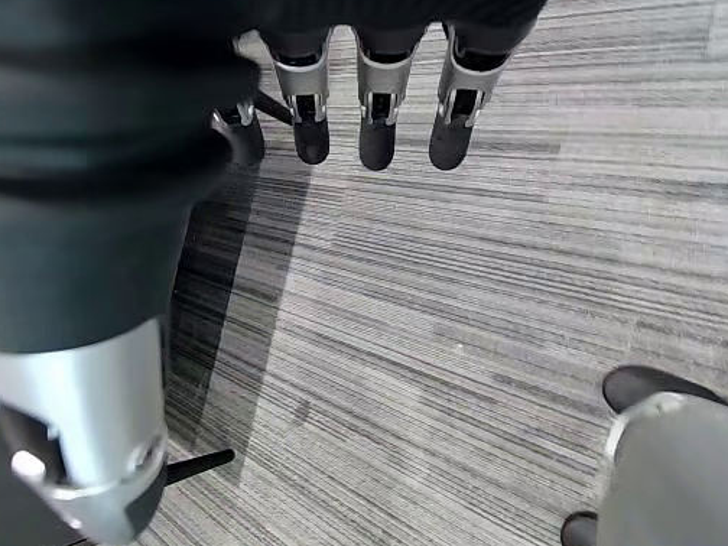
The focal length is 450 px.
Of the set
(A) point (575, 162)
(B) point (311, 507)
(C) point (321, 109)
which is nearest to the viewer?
(C) point (321, 109)

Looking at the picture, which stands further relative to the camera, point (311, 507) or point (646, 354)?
point (311, 507)

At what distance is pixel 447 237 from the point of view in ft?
2.154

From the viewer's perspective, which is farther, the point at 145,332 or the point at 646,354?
the point at 646,354

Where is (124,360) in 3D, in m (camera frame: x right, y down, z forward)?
(-0.037, 0.014, 0.070)

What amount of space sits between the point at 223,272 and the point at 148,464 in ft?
2.885

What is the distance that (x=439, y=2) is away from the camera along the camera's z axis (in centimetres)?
8.4

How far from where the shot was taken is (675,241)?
51.7cm

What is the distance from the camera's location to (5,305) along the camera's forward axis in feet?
0.192

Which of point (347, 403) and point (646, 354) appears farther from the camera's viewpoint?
point (347, 403)

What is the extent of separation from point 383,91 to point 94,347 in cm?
13.1

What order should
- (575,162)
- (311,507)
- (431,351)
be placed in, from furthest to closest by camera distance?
1. (311,507)
2. (431,351)
3. (575,162)

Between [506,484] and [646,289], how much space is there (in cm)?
28.6

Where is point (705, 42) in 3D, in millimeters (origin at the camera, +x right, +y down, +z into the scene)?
(380, -257, 523)

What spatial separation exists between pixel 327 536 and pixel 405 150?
0.611 m

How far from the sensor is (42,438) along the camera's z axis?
6.8 centimetres

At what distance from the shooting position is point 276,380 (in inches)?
31.72

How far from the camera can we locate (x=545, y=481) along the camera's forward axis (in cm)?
55.8

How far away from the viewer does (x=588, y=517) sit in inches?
20.66

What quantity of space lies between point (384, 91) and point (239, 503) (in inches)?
33.42

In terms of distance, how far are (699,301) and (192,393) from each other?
2.802ft

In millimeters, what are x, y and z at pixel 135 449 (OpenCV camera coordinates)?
(-39, 30, 77)

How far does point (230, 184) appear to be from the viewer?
37.40 inches
